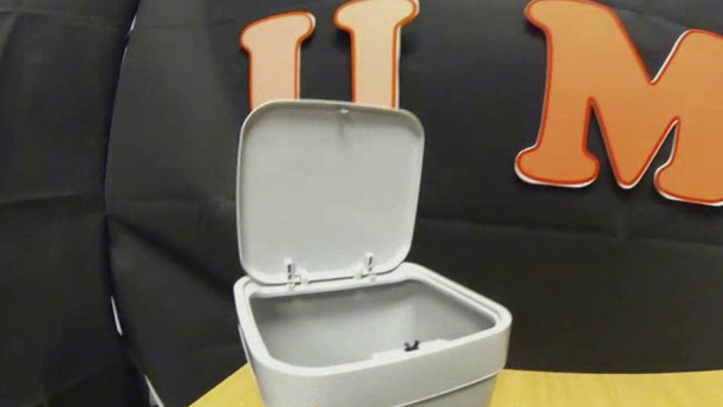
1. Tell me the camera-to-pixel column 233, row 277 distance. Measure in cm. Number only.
72.0
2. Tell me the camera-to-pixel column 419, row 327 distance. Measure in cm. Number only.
45.7
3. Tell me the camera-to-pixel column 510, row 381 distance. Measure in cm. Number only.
55.0
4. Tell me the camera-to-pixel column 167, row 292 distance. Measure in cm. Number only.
71.1
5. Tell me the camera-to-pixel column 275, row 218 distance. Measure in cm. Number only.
40.3
